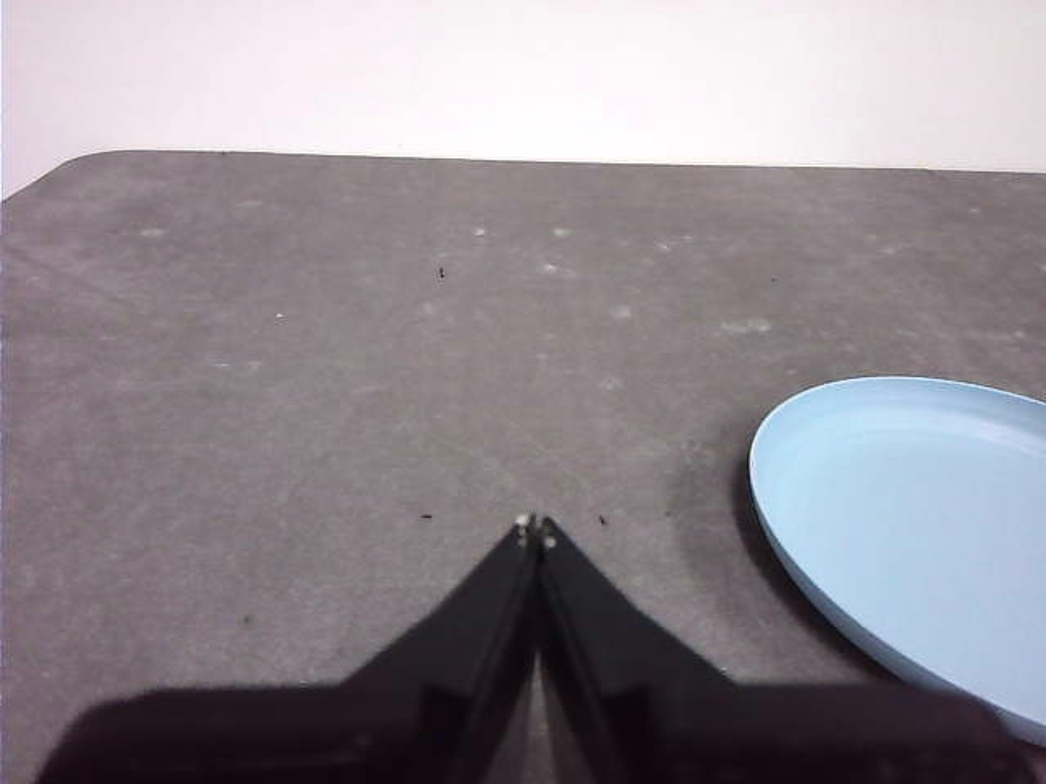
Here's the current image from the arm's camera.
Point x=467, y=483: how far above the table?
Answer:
0.0 inches
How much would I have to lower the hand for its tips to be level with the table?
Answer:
4.5 inches
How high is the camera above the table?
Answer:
8.2 inches
